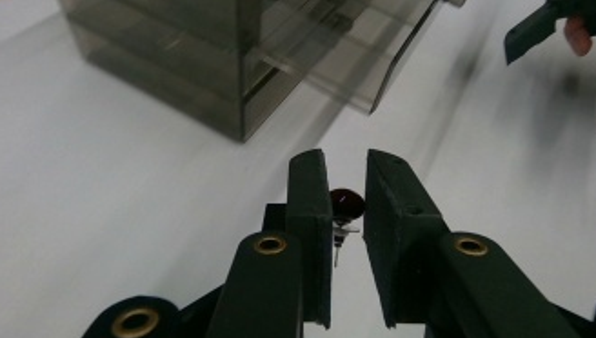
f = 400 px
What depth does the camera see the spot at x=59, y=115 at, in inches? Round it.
10 inches

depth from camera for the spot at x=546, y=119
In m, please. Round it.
0.29 metres

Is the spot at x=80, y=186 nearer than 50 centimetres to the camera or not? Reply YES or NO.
YES

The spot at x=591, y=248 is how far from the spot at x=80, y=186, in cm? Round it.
30 centimetres

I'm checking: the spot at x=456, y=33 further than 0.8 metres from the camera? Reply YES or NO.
NO

